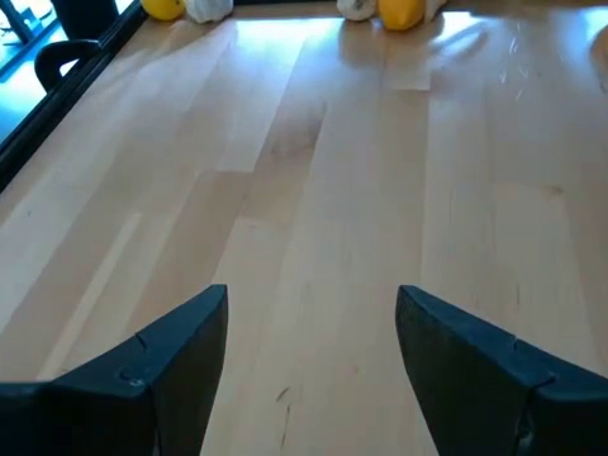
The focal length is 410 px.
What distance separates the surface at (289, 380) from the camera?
0.241m
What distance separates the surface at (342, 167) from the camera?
0.343m
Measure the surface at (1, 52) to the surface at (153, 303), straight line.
2.957m
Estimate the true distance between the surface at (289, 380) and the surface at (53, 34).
3.026m
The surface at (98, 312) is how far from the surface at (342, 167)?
0.218m
